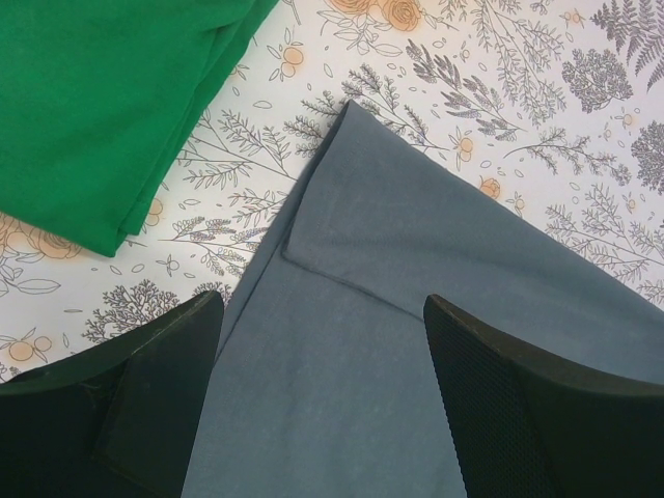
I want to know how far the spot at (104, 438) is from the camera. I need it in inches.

2.9

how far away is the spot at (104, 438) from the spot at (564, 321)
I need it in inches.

13.4

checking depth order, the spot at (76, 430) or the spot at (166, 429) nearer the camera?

spot at (76, 430)

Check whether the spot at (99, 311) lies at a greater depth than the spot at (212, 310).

yes

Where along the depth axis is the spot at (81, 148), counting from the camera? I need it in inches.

8.2

